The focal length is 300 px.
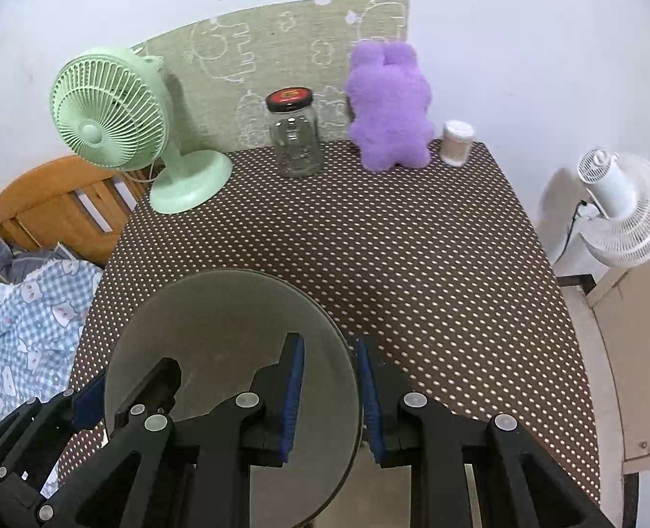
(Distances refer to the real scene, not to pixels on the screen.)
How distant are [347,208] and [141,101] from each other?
0.33m

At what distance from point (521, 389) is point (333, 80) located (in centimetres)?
54.5

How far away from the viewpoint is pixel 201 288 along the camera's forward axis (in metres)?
0.13

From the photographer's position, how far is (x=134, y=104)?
10.78 inches

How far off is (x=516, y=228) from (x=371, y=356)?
1.341 feet

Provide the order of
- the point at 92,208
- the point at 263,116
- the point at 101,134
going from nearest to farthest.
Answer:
the point at 101,134 < the point at 263,116 < the point at 92,208

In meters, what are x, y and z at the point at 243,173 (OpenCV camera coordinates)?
(-0.149, -0.165, 0.516)

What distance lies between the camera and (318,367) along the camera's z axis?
11.3 centimetres

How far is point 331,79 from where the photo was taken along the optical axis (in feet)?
1.50

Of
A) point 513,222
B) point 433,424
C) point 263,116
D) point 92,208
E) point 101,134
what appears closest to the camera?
point 433,424

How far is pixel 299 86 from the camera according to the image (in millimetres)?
467

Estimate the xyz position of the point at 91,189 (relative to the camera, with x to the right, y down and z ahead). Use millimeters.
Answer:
(-598, -193, 578)

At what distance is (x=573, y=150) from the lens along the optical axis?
51.6cm

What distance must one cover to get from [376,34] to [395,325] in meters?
0.45

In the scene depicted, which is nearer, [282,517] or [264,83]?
[282,517]

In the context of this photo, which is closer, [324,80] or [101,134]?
[101,134]

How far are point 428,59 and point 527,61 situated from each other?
0.21 metres

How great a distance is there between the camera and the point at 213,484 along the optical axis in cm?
4.5

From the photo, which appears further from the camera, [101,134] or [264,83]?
[264,83]

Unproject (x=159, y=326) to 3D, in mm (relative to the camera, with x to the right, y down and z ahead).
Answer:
(-81, 30, 128)

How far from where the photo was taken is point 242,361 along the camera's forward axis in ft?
0.43

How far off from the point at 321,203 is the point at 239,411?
39.9cm

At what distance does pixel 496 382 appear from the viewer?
0.27 metres
